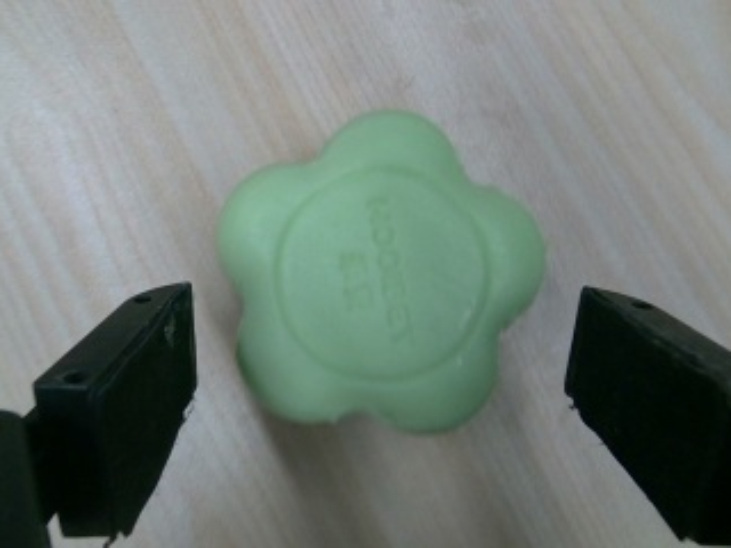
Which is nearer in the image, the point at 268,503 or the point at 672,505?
the point at 672,505

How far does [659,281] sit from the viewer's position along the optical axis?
132 millimetres

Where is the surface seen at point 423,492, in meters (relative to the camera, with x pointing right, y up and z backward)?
(0.015, -0.055, -0.126)

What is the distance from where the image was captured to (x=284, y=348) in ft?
0.287

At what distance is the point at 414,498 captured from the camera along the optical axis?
0.413 ft

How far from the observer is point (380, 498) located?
0.125 m

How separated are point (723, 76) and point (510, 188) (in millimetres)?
63

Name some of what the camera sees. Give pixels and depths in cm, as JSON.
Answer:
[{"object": "green flower-shaped soap", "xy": [380, 272], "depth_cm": 8.8}]

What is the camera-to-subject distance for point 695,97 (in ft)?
0.434

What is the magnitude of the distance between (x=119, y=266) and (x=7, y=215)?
0.099 feet

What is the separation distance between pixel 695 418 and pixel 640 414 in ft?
0.034

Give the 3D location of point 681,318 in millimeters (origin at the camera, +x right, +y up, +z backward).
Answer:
(81, -11, -133)

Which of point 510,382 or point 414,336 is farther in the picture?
point 510,382

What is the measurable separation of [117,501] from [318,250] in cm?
4.9

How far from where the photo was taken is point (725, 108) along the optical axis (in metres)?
0.133

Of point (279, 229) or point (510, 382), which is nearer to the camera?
point (279, 229)

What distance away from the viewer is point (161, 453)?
7.6cm

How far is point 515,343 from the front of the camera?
0.421 ft
